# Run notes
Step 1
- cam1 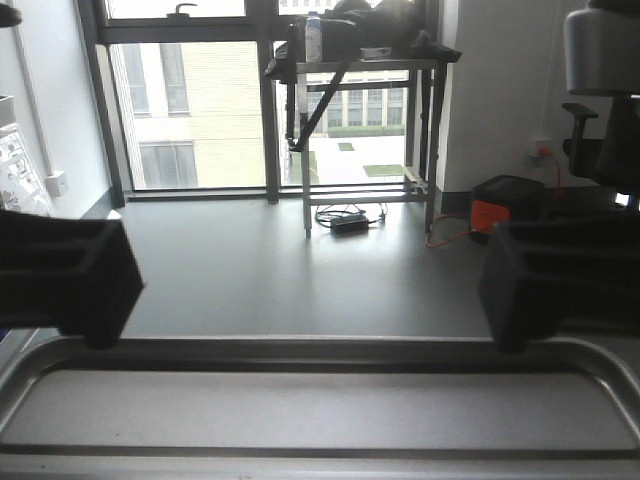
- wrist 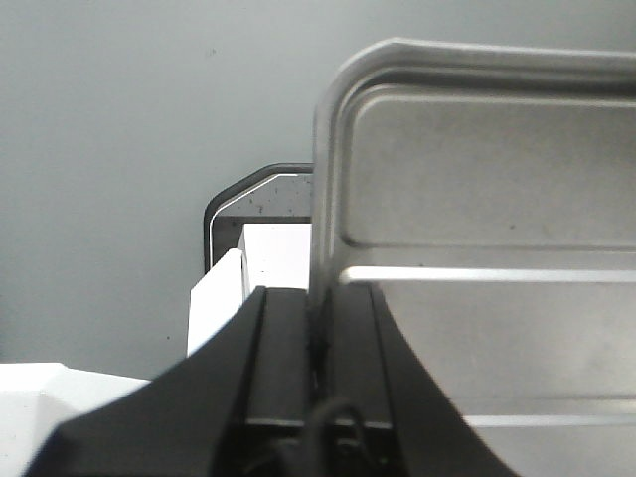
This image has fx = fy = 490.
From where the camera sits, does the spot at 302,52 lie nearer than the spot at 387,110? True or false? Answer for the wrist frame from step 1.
false
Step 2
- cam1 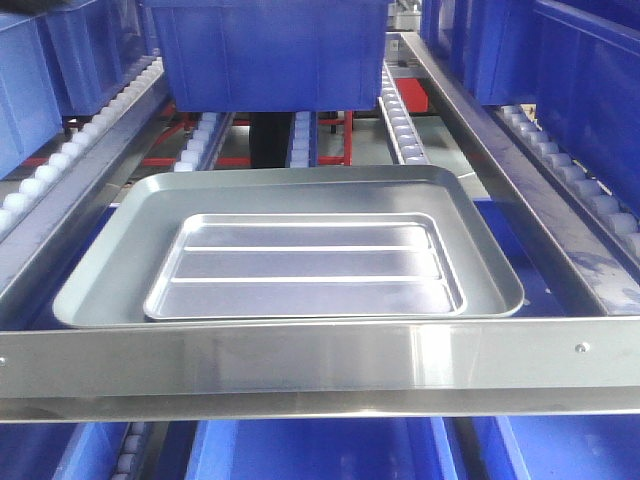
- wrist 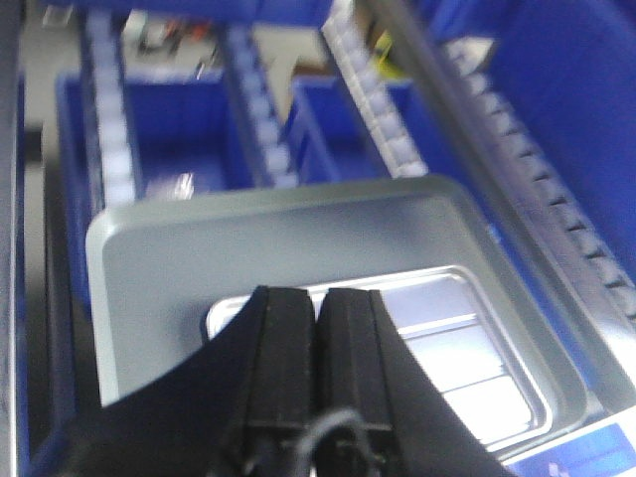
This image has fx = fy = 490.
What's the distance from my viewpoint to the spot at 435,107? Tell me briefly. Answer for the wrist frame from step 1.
Roughly 109mm from the viewpoint.
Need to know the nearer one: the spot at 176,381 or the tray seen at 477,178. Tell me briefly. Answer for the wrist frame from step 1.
The spot at 176,381, it seems.
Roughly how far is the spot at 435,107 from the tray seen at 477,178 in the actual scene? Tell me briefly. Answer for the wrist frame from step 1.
Around 20mm, point to point.
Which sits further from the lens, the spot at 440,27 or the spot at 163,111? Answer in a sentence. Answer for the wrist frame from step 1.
The spot at 440,27 is the farther one.
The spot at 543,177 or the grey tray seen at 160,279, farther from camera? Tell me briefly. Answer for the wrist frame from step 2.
Probably the spot at 543,177.
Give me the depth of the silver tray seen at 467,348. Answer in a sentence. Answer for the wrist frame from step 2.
I'd say 400mm.
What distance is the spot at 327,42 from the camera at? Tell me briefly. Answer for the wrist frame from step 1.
Approximately 1220mm.
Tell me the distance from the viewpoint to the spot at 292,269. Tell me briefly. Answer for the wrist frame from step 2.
Looks like 398mm.
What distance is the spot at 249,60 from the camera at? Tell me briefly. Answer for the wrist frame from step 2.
576mm.
